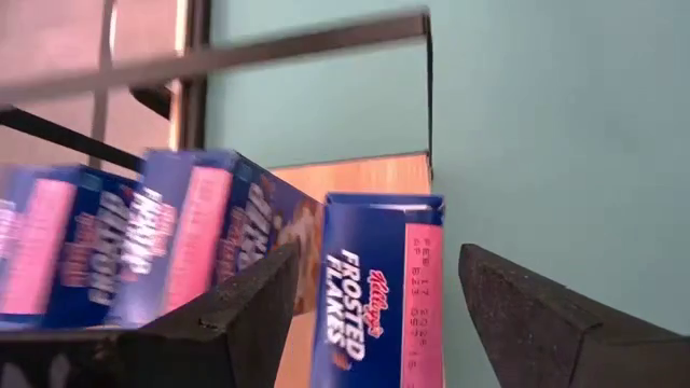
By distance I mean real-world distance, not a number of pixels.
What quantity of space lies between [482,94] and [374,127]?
90 millimetres

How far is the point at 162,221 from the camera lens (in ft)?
0.42

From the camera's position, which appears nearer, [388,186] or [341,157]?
[388,186]

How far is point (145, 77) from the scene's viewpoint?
133 mm

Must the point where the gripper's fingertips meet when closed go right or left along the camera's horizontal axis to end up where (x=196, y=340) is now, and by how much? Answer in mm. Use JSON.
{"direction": "left", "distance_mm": 32}

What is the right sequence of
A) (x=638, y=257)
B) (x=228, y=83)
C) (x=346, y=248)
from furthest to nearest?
(x=228, y=83), (x=638, y=257), (x=346, y=248)

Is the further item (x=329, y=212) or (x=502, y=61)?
(x=502, y=61)

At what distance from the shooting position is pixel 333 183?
0.25 metres

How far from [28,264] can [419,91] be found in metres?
0.27

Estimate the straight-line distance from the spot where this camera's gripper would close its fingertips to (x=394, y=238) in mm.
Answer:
8

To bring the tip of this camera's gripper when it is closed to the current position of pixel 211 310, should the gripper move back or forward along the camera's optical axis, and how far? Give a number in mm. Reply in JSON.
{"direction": "back", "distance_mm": 45}

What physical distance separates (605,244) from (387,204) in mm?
214

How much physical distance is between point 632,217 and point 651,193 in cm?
2.1

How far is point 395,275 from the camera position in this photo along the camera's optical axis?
0.10 metres

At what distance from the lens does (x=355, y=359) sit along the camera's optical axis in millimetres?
103

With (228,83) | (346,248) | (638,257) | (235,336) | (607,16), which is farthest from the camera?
(228,83)

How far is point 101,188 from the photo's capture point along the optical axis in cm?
16.1

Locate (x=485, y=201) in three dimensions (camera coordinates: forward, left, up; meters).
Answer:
(0.265, -0.105, -0.003)

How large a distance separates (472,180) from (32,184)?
0.26 metres

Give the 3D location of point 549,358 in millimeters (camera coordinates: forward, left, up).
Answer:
(66, -38, -31)

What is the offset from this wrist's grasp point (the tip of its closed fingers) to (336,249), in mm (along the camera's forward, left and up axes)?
(1, 14, 3)

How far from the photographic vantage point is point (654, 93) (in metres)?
0.25

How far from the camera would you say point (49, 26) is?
1692 mm

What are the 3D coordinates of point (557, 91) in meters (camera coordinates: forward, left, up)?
(0.266, -0.162, 0.082)

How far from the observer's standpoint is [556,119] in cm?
26.3

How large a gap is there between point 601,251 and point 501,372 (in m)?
0.21

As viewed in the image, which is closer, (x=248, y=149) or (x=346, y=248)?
(x=346, y=248)
